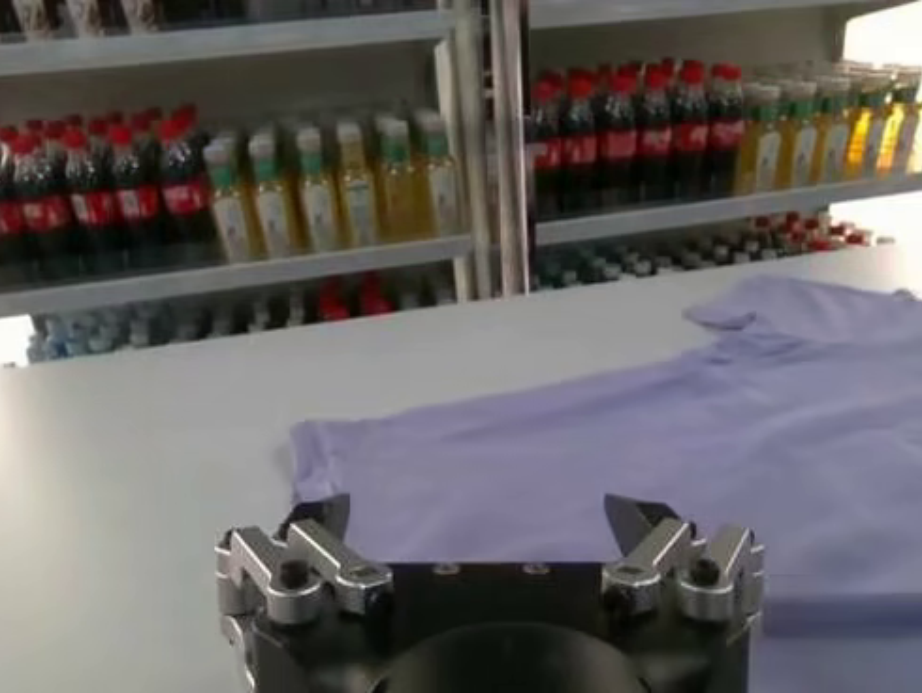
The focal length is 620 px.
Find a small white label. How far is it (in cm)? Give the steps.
Location: (271, 202)
Opposite edges: (267, 190), (281, 257)
Apparent span = sqrt((281 - 267)^2 + (257 - 190)^2) = 68 px
Real span: about 11.1 cm
Distance = focal length * real span / apparent span = 620 * 11.1 / 68 = 101.2 cm
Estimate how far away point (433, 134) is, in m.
1.04
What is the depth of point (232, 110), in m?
1.28
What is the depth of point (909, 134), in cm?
119.2
